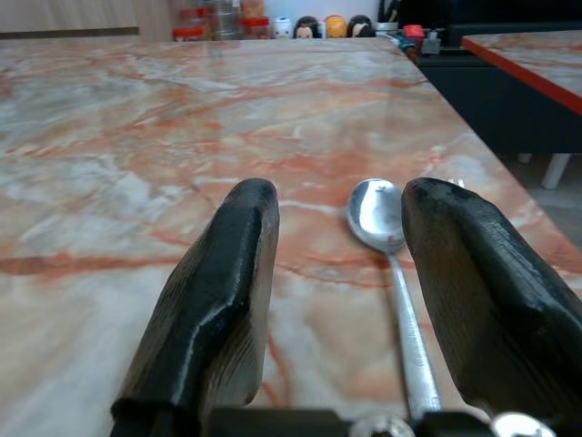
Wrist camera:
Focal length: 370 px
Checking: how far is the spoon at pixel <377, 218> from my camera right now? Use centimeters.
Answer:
about 21.6 centimeters
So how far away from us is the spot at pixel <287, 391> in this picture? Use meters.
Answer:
about 0.144 meters
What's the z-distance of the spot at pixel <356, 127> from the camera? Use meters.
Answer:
about 0.367 meters
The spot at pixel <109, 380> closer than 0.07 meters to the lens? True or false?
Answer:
false
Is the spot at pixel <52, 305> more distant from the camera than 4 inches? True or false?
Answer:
true
